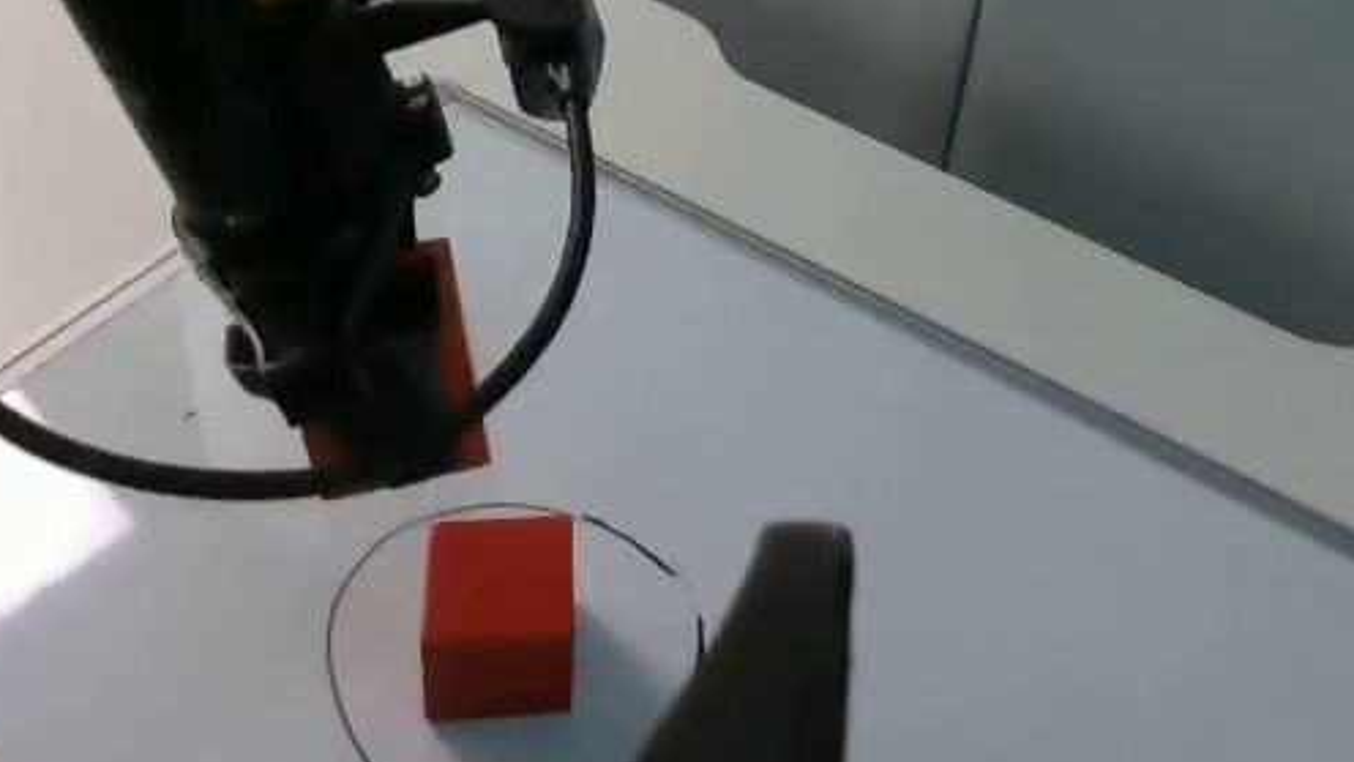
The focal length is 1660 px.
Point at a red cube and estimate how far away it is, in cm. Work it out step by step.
Position in the image: (498, 610)
Endpoints: (498, 517), (498, 716)
Size in the image = 716 - 517 = 199 px
Real size ≈ 6.9 cm
Distance from the camera = focal length × real size / size in the image = 1660 × 6.9 / 199 = 57.6 cm
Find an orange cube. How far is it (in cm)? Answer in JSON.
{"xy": [459, 331], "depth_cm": 46.3}
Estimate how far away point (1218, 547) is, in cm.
69.0
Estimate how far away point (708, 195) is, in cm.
82.7
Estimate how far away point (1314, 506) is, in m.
0.71
